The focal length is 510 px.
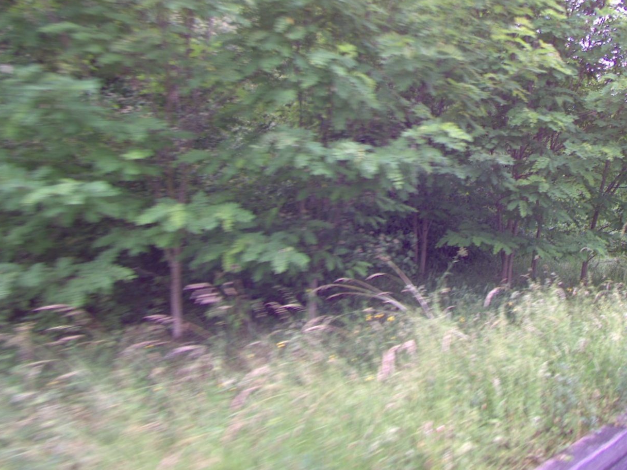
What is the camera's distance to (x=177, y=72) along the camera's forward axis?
10.3 feet

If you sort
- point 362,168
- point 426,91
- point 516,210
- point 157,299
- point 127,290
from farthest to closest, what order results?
point 157,299 > point 516,210 > point 127,290 > point 426,91 > point 362,168

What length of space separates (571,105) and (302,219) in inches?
153

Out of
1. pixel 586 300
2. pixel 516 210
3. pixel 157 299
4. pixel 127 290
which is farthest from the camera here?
pixel 586 300

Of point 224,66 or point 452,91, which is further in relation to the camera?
point 452,91

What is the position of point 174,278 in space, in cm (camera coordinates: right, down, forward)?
(-112, 34, 436)

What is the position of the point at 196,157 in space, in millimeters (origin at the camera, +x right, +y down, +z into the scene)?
(-773, -500, 3533)

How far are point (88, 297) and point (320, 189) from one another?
219 cm

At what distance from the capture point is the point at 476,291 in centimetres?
659

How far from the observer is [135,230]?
11.3 feet

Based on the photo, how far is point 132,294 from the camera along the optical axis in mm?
4926

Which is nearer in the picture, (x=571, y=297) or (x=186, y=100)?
(x=186, y=100)

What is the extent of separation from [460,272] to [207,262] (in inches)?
250

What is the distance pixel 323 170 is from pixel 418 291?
396cm

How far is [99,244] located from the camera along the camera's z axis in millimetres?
3378

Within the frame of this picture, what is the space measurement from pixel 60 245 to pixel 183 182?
3.38 ft

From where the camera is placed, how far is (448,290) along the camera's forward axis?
6323 mm

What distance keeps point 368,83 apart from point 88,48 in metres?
1.66

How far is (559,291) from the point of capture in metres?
7.27

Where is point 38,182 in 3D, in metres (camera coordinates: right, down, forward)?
(-1.47, -0.28, 2.97)

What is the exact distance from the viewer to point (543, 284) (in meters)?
7.95

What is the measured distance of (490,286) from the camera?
6.95 meters

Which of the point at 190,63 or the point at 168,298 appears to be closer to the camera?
the point at 190,63
